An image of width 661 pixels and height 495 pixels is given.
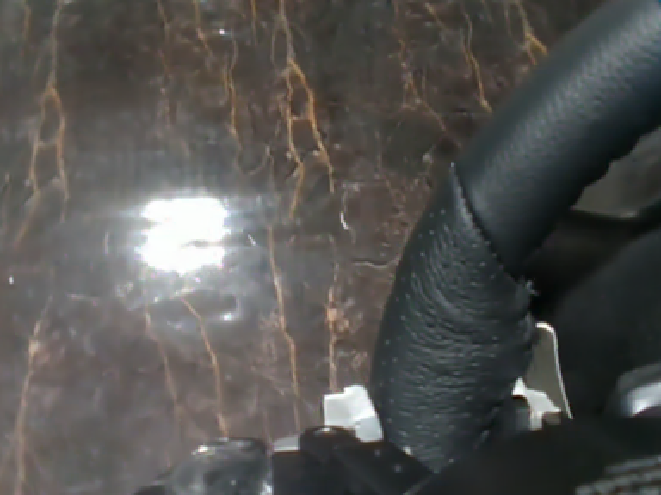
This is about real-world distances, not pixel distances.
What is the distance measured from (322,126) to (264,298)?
0.376 feet

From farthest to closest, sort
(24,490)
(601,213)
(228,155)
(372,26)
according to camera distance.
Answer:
1. (372,26)
2. (228,155)
3. (24,490)
4. (601,213)

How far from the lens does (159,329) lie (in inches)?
15.04

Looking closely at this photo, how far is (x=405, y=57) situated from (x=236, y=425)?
246 millimetres

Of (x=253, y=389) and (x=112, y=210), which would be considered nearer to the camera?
(x=253, y=389)

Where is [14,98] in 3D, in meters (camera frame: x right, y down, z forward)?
(-0.189, -0.089, 0.459)

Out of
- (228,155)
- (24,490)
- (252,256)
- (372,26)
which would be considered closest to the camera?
(24,490)

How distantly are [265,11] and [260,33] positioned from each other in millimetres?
20

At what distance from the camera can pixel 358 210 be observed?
0.418 m

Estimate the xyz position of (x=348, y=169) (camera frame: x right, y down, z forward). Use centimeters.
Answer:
(1.0, -4.3, 43.2)

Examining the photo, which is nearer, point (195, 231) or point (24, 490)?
point (24, 490)

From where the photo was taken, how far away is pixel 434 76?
0.466 metres

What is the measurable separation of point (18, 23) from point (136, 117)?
11.8cm

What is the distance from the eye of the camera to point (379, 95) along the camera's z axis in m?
0.458

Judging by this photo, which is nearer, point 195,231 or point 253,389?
point 253,389

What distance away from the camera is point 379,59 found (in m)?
0.473

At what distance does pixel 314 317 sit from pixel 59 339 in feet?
0.412

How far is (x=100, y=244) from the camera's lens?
1.335 ft

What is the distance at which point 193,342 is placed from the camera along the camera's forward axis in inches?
14.89

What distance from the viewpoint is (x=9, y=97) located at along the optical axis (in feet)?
1.509

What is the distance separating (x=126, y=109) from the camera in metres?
0.455

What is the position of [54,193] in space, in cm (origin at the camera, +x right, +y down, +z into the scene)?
(-15.2, -3.0, 42.3)

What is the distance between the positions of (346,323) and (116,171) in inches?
6.25
